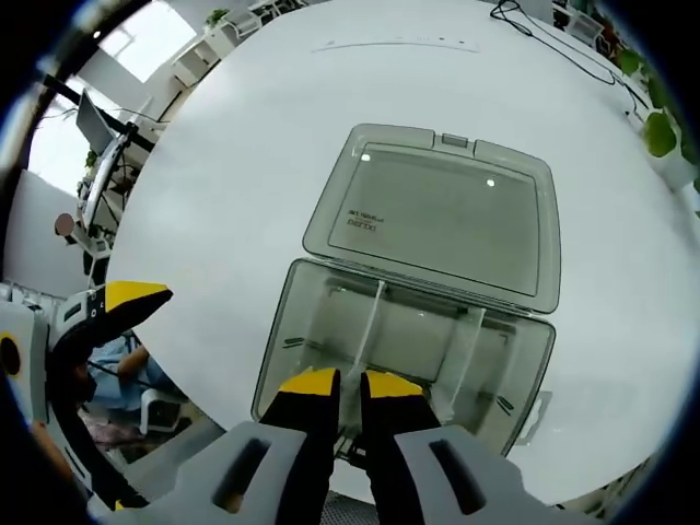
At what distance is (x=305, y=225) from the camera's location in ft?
0.62

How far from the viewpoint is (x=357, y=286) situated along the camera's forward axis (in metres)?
0.16

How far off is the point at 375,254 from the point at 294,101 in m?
0.25

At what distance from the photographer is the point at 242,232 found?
0.21 metres

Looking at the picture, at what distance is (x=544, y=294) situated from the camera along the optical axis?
10.0 centimetres

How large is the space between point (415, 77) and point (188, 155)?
0.37 m

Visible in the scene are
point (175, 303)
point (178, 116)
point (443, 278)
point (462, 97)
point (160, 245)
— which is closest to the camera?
point (443, 278)

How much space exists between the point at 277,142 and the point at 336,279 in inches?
6.93

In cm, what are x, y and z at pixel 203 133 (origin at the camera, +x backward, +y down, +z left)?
(-29.4, -23.3, 25.7)

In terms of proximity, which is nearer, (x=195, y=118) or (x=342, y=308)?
(x=342, y=308)

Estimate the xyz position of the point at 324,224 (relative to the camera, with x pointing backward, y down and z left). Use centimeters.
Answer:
(-14.7, -2.7, 1.7)

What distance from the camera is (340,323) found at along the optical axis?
0.16 m

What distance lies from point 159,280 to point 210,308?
13.6 centimetres

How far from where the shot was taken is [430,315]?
147 mm

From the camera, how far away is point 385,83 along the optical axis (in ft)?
0.68

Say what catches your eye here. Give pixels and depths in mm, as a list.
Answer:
- lid (438,212): 138 mm
- plastic box (281,340): 134 mm

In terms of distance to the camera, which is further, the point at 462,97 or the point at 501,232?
the point at 462,97

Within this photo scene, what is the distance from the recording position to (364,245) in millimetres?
141
